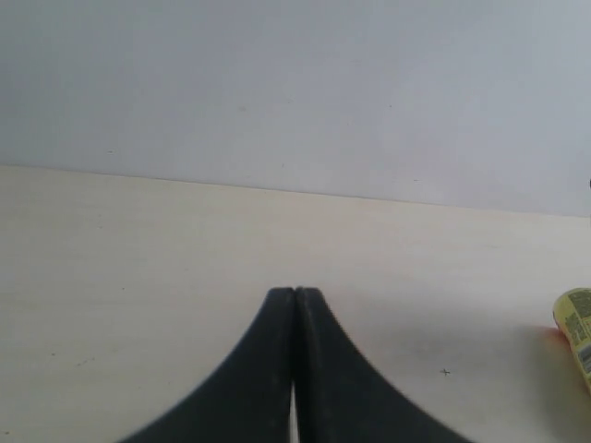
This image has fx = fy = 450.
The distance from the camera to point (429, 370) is 43.7 centimetres.
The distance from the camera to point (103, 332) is 39.2 centimetres.
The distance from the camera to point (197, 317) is 43.4 centimetres.
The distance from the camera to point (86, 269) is 46.3 centimetres.
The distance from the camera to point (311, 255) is 58.2 centimetres.
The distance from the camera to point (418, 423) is 6.3 centimetres.
